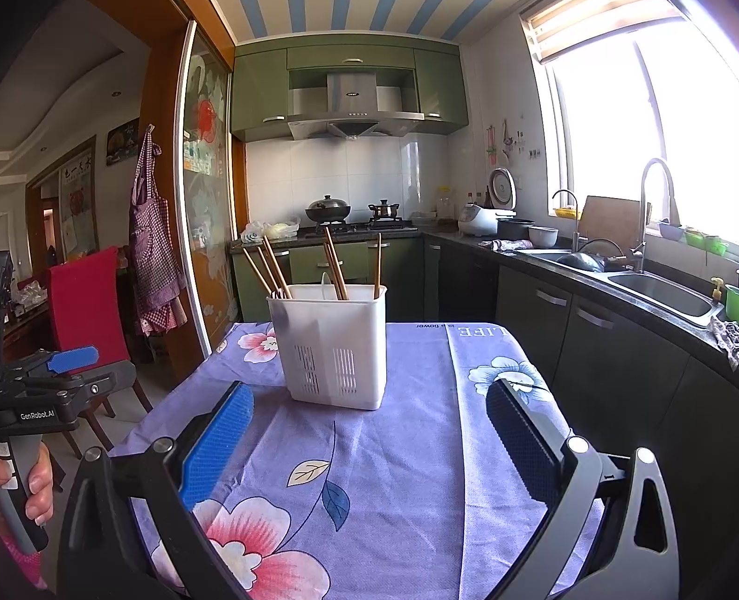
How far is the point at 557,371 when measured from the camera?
28.23 inches

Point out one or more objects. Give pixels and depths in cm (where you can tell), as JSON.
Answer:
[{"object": "sink", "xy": [667, 291]}, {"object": "white slotted utensil holder", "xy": [332, 344], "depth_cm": 33.8}, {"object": "purple floral tablecloth", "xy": [406, 446], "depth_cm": 29.7}]

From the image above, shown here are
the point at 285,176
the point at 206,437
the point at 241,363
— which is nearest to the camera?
the point at 206,437

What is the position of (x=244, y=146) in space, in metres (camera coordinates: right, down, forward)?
(-1.008, -1.258, 1.939)

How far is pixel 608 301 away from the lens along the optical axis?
1.669 feet

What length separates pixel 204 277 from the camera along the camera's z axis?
1.315 m

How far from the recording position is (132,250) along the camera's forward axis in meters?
0.977

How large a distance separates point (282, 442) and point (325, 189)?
84.75 inches

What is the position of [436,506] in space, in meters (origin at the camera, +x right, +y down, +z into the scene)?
(0.065, 0.195, 0.215)

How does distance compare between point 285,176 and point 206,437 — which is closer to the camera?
point 206,437

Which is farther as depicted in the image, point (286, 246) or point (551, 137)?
point (286, 246)

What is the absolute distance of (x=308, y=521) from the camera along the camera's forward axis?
0.668 feet

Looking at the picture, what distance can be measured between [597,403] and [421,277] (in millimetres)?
1461

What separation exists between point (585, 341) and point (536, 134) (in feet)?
4.282

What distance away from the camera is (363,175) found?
2.184m

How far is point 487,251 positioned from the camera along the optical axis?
107.5cm

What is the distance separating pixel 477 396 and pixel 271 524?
310mm

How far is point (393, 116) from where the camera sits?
5.374ft
